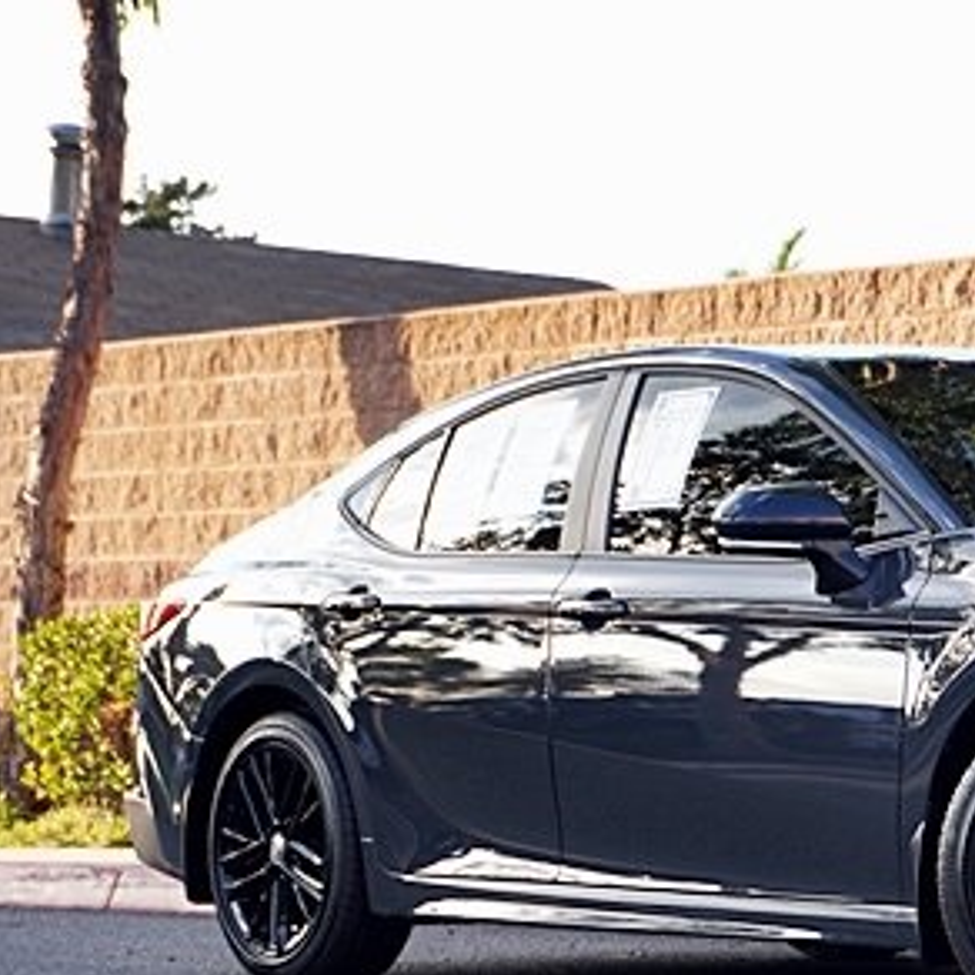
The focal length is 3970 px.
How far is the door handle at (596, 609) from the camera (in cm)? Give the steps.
Edge pixels: (560, 619), (624, 600)
True size ≈ 14.3 cm
Size in the image = √((624 - 560)² + (619 - 600)²) = 67 px
Distance = focal length × true size / size in the image = 3970 × 14.3 / 67 = 847.3 cm
